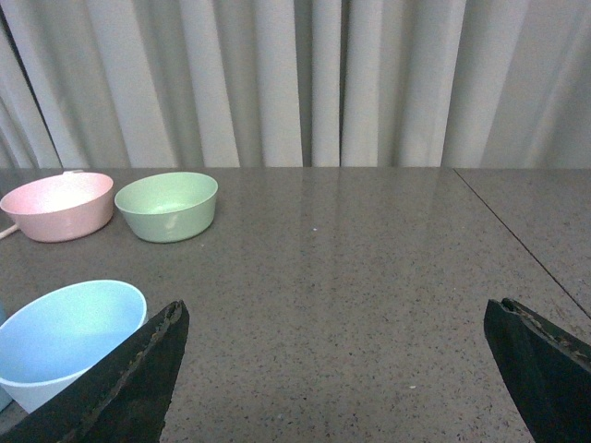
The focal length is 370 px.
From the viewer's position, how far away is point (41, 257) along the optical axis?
40.0 cm

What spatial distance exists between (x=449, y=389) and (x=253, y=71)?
516mm

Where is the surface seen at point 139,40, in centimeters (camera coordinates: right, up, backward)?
(-23.0, 27.4, -53.7)

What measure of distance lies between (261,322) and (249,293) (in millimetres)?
40

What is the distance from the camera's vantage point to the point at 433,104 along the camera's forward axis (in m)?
0.568

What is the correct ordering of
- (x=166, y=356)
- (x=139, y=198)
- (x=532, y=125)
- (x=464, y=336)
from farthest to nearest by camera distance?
(x=532, y=125), (x=139, y=198), (x=464, y=336), (x=166, y=356)

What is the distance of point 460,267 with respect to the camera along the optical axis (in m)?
0.377

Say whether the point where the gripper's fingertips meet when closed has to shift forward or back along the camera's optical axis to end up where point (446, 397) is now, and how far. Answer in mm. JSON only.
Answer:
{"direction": "forward", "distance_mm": 148}

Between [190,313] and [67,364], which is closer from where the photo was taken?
[67,364]

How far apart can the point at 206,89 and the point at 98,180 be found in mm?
213

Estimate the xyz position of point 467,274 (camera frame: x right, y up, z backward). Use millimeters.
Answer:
(172, -49, -367)

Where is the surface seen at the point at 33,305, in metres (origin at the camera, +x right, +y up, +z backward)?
(-0.157, -0.048, -0.218)

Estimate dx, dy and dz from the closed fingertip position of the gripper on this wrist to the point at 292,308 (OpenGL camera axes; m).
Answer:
(-0.011, -0.051, -0.226)

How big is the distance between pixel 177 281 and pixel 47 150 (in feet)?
1.460

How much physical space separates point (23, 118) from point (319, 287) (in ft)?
1.882

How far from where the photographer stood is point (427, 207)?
1.623ft

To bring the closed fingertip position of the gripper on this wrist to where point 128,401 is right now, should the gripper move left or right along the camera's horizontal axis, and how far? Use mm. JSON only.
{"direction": "left", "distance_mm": 40}

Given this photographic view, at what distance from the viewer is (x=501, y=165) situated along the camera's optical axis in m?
0.651

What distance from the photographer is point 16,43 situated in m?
0.539

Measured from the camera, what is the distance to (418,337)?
296 mm

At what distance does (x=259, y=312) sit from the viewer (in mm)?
323

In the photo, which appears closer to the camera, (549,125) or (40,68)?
(40,68)

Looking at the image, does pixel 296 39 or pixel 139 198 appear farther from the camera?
pixel 296 39

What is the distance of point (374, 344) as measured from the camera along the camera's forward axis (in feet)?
0.950

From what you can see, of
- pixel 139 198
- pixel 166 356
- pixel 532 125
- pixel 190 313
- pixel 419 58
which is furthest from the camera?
pixel 532 125

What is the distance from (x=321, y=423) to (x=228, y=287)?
15.9 centimetres

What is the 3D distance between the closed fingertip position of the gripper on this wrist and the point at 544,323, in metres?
0.052
